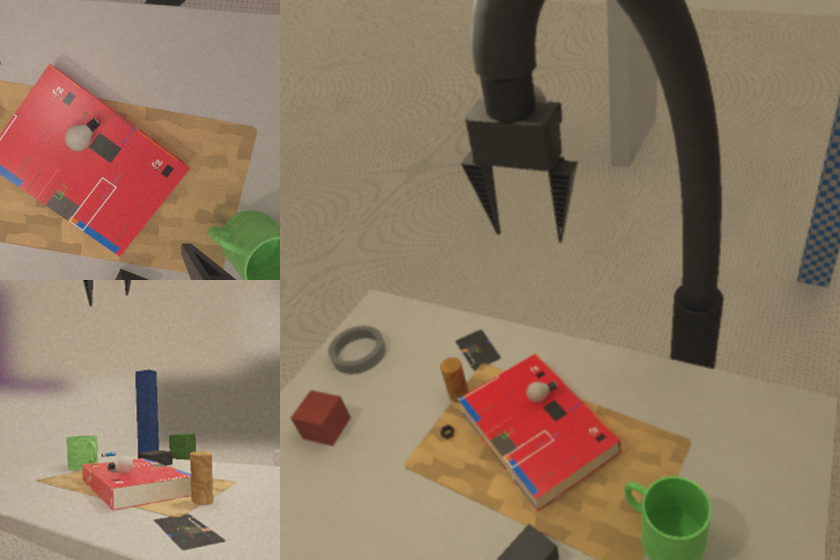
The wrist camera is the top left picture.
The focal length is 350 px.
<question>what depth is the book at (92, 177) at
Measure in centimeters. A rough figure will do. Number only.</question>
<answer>45</answer>
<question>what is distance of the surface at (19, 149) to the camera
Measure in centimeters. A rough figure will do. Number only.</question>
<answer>43</answer>
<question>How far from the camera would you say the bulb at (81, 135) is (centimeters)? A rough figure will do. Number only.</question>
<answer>41</answer>
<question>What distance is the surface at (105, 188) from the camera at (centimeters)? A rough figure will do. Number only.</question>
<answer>45</answer>
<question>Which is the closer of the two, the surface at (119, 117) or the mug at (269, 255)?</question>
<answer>surface at (119, 117)</answer>
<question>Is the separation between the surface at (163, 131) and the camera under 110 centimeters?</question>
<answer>yes</answer>
